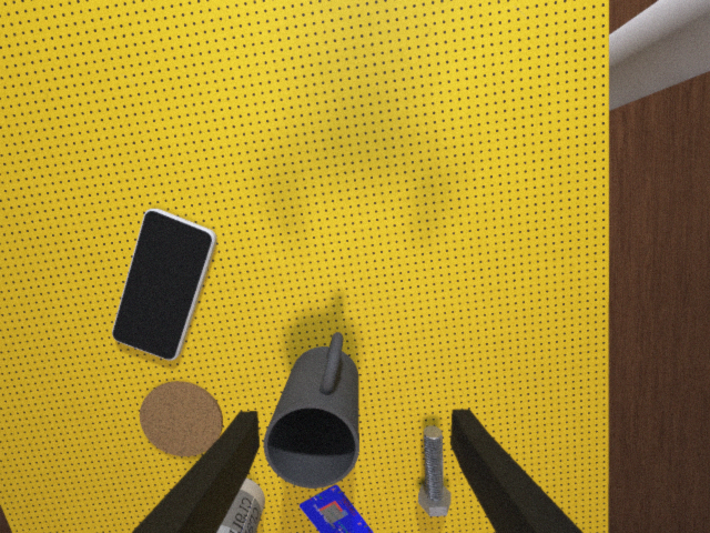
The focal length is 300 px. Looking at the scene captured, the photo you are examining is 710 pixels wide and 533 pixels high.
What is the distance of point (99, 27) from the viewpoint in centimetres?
26.9

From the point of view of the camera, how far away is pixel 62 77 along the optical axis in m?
0.277

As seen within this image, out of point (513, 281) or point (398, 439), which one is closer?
point (513, 281)

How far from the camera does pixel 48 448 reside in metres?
0.347

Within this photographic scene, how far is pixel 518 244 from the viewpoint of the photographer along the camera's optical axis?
30.0 centimetres

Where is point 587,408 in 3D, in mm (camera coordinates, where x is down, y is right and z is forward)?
(154, 253, 332)

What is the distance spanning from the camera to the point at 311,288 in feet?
1.018

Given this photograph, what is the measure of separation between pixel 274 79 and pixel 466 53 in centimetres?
17.3

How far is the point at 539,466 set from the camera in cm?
34.5

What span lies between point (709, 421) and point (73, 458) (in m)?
1.909

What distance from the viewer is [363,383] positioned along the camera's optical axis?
329 mm

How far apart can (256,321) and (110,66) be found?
0.269 m

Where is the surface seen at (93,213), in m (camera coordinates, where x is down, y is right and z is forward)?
(-0.052, -0.257, 0.299)

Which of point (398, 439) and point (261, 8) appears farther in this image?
point (398, 439)

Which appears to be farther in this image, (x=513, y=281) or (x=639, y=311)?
(x=639, y=311)

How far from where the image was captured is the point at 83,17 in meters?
0.268

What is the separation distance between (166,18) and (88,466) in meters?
0.479
